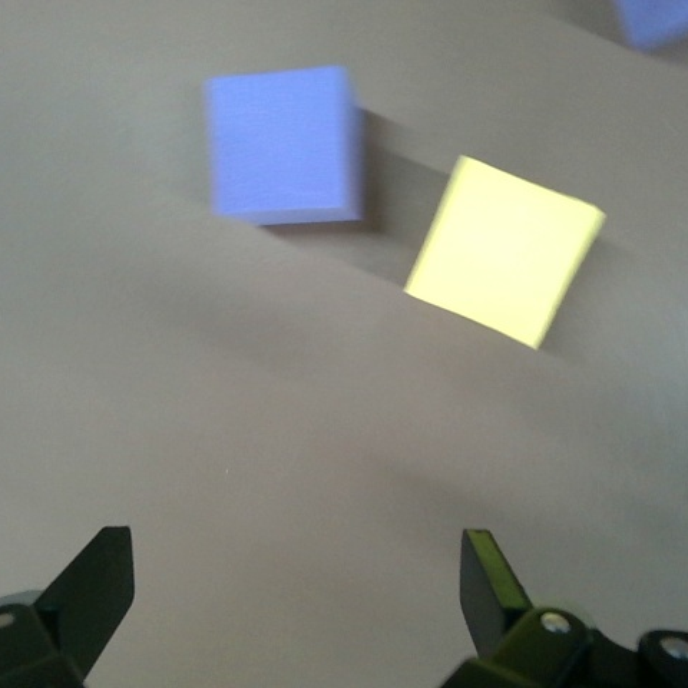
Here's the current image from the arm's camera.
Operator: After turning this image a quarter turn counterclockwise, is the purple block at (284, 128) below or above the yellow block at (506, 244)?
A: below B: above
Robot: A
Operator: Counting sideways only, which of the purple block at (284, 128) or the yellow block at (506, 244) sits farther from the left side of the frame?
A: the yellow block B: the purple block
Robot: A
